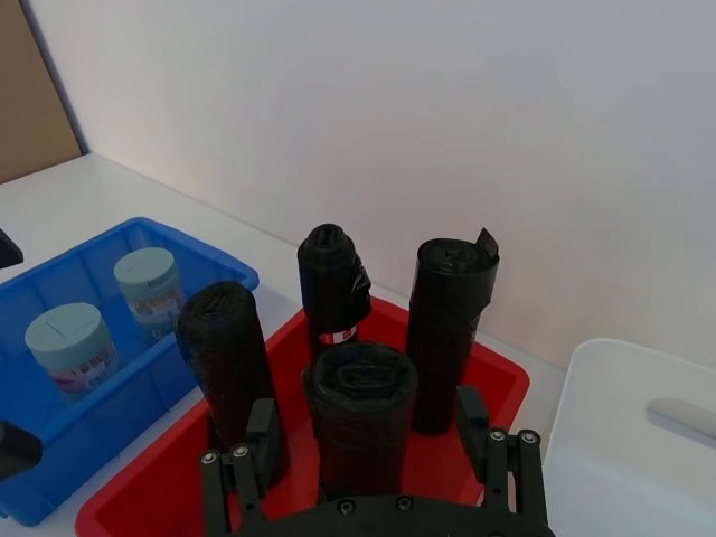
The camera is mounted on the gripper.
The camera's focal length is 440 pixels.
### For the black rolls at (358, 385) and pixel (75, 139), whose distance to the camera is larger?
A) pixel (75, 139) B) the black rolls at (358, 385)
A

### Find the distance between pixel (436, 91) and the camera.
A) 33.4 cm B) 53.6 cm C) 20.8 cm
A

### Find the distance between pixel (173, 212) and the camera.
A) 40.4 cm B) 59.1 cm C) 126.3 cm D) 86.4 cm
B

### How far from the camera would you say pixel (192, 104) is?
A) 23.9 cm B) 108.3 cm C) 11.2 cm D) 50.9 cm
D

### Where along the depth axis is pixel (461, 53), counting from the camera?
A) 8.8 cm B) 16.5 cm C) 30.9 cm
C

